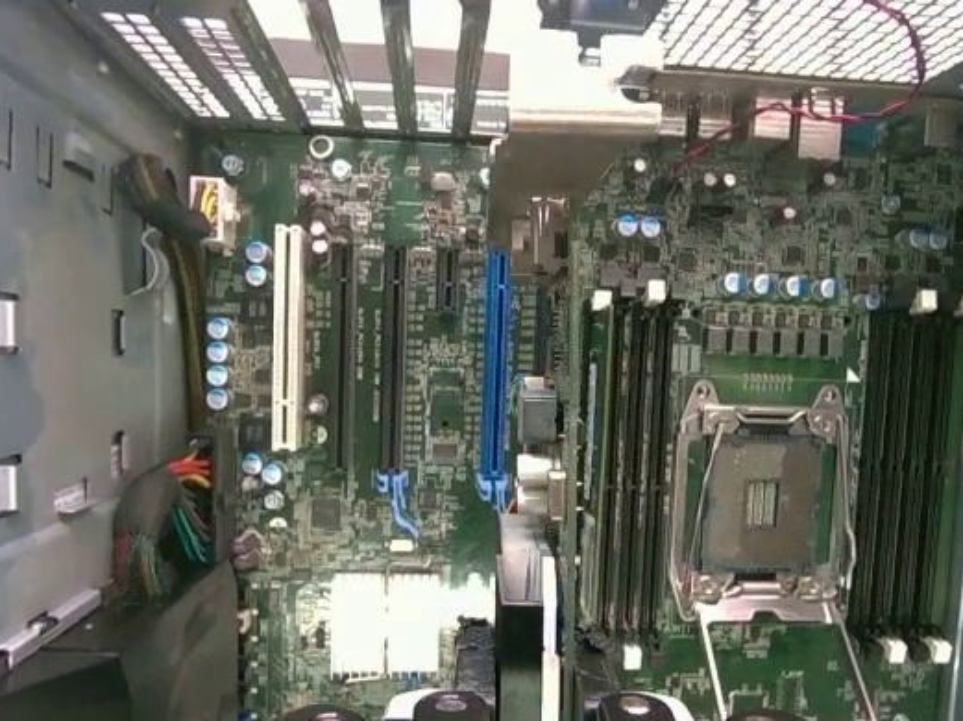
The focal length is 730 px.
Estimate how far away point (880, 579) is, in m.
0.312
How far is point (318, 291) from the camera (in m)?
0.288
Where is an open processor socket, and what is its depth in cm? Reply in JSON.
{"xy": [762, 496], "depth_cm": 30.9}
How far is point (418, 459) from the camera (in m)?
0.297
